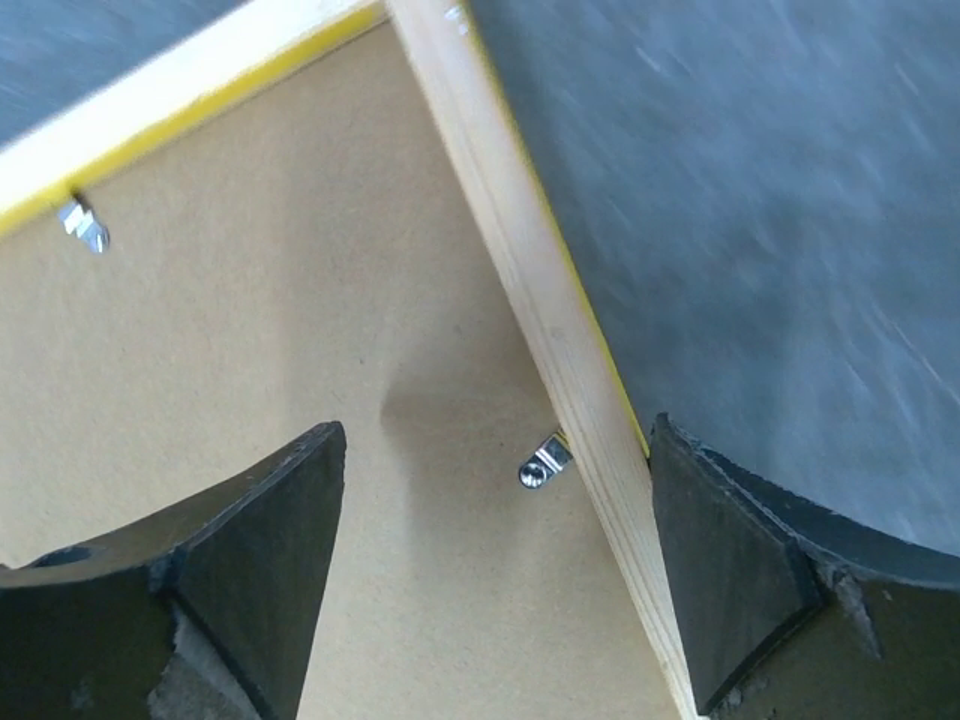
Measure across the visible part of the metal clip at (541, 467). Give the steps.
Physical span ≈ 1.6 cm
Endpoints: (524, 485), (565, 444)
Span in pixels = √((565 - 524)² + (485 - 444)²) = 58 px
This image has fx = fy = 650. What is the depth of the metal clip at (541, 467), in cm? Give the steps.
Distance from the camera = focal length · physical span / span in pixels = 650 · 1.6 / 58 = 17.9 cm
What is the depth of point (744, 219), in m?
0.156
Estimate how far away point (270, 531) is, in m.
0.100
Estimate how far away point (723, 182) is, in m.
0.156
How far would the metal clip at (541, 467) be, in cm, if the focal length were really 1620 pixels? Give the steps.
Distance from the camera = focal length · physical span / span in pixels = 1620 · 1.6 / 58 = 44.7 cm
